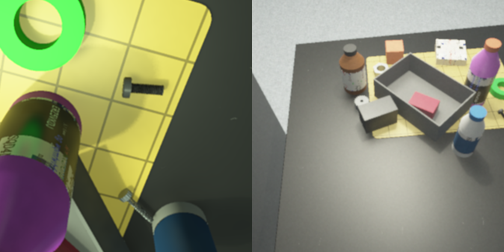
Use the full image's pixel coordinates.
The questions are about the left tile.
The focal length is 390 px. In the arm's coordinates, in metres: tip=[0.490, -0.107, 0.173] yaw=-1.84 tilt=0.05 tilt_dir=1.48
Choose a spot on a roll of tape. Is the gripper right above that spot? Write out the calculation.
Roll of tape: pixel (20, 42)
Spot straight below the gripper: (101, 39)
Offset right in the picture ≈ -0.054 m
Offset up in the picture ≈ 0.002 m
Picture right, in the arm's axes = (cos(yaw), sin(yaw)) = (cos(-1.84), sin(-1.84)) = (-0.266, -0.964)
Picture up, in the arm's axes = (-sin(yaw), cos(yaw)) = (0.964, -0.266)
Move = offset right · picture right + offset up · picture up = -0.054 · (-0.266, -0.964) + 0.002 · (0.964, -0.266) = (0.016, 0.052) m
New position = tip + move = (0.490, -0.107) + (0.016, 0.052) = (0.506, -0.055) m
Length of the move = √(0.016² + 0.052²) = 0.054 m
Lined up (within 0.02 m)? 0.054 ≥ 0.02, so no
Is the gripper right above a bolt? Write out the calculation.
Bolt: pixel (140, 88)
Spot straight below the gripper: (101, 39)
Offset right in the picture ≈ 0.028 m
Offset up in the picture ≈ -0.032 m
Picture right, in the arm's axes = (cos(yaw), sin(yaw)) = (cos(-1.84), sin(-1.84)) = (-0.266, -0.964)
Picture up, in the arm's axes = (-sin(yaw), cos(yaw)) = (0.964, -0.266)
Move = offset right · picture right + offset up · picture up = 0.028 · (-0.266, -0.964) + (-0.032) · (0.964, -0.266) = (-0.038, -0.018) m
New position = tip + move = (0.490, -0.107) + (-0.038, -0.018) = (0.452, -0.125) m
Length of the move = √((-0.038)² + (-0.018)²) = 0.042 m
Lined up (within 0.02 m)? 0.042 ≥ 0.02, so no
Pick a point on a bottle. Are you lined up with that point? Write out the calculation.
Bottle: pixel (15, 203)
Spot straight below the gripper: (101, 39)
Offset right in the picture ≈ -0.037 m
Offset up in the picture ≈ -0.047 m
Picture right, in the arm's axes = (cos(yaw), sin(yaw)) = (cos(-1.84), sin(-1.84)) = (-0.266, -0.964)
Picture up, in the arm's axes = (-sin(yaw), cos(yaw)) = (0.964, -0.266)
Move = offset right · picture right + offset up · picture up = -0.037 · (-0.266, -0.964) + (-0.047) · (0.964, -0.266) = (-0.035, 0.048) m
New position = tip + move = (0.490, -0.107) + (-0.035, 0.048) = (0.455, -0.059) m
Length of the move = √((-0.035)² + 0.048²) = 0.059 m
Lined up (within 0.02 m)? 0.059 ≥ 0.02, so no
